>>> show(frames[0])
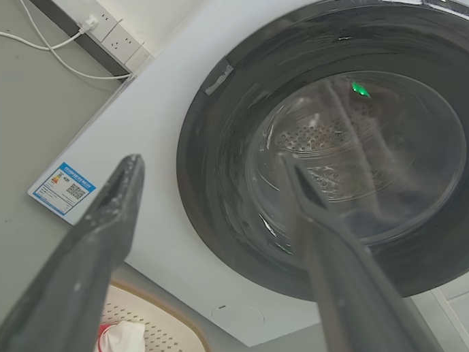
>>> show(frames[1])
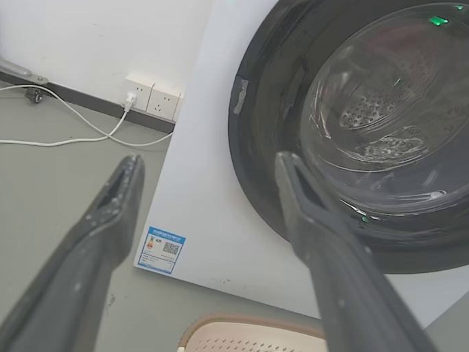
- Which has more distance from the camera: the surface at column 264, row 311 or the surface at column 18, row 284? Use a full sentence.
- When the surface at column 18, row 284 and the surface at column 264, row 311 are compared by camera distance, the farther is the surface at column 264, row 311.
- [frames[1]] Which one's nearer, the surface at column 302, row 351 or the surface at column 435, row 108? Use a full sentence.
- Comparing how far the surface at column 302, row 351 and the surface at column 435, row 108 are from the camera, the nearer is the surface at column 435, row 108.
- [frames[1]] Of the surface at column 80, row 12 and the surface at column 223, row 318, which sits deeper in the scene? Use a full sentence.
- When the surface at column 80, row 12 and the surface at column 223, row 318 are compared by camera distance, the farther is the surface at column 80, row 12.
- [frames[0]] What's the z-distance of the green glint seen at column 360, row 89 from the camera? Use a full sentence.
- As far as I can tell, the green glint seen at column 360, row 89 is 44.1 centimetres from the camera.
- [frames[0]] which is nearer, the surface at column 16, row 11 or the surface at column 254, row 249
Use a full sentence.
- Comparing the surface at column 16, row 11 and the surface at column 254, row 249, the smaller distance from the camera belongs to the surface at column 254, row 249.
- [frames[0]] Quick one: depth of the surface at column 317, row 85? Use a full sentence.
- Along the camera's viewing axis, the surface at column 317, row 85 is 42.9 centimetres out.
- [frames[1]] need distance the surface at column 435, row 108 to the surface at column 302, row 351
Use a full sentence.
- The surface at column 435, row 108 and the surface at column 302, row 351 sit about 43.0 centimetres from each other.
